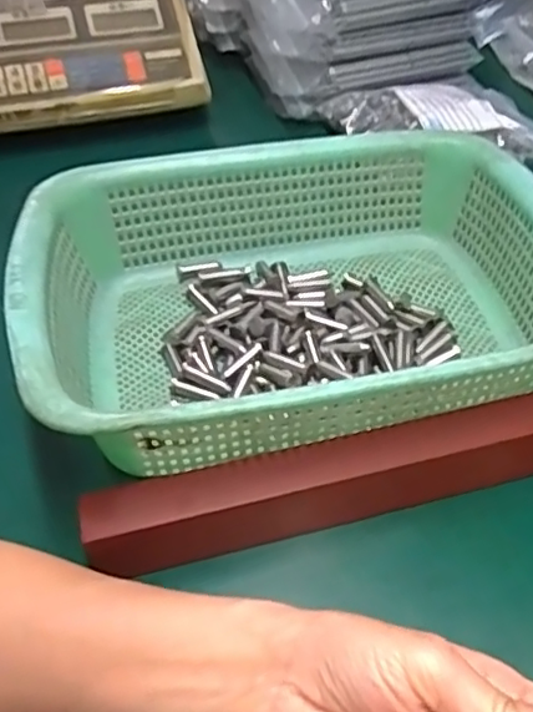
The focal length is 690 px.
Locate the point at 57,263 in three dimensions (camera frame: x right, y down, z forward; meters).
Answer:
(-0.112, -0.048, 0.406)

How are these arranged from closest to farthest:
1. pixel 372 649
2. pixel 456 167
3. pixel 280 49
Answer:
pixel 372 649, pixel 456 167, pixel 280 49

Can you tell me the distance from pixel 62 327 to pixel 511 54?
0.56 meters

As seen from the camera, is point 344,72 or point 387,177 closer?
point 387,177

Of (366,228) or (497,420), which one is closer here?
(497,420)

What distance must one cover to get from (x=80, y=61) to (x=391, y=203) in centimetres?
30.9

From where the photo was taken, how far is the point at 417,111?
57.7 centimetres

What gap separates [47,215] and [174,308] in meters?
0.09

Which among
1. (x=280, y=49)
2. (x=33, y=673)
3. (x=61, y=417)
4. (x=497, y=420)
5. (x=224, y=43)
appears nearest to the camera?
(x=33, y=673)

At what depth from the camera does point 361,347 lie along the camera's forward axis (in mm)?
399

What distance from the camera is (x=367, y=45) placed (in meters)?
0.62

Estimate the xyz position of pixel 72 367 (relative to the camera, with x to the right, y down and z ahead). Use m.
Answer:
(-0.101, 0.008, 0.385)

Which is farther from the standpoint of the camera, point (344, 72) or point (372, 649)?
point (344, 72)

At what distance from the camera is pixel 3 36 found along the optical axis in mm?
621

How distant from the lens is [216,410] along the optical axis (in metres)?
0.29

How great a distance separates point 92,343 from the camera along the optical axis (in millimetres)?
428

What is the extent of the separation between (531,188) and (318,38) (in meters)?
0.28

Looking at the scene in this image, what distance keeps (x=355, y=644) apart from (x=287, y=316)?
0.25 m

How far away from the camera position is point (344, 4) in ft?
1.95

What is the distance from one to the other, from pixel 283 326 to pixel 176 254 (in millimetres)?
96

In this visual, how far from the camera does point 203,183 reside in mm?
454

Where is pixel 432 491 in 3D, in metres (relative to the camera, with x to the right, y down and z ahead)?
(0.087, 0.071, 0.342)

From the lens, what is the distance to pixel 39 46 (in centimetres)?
62.7
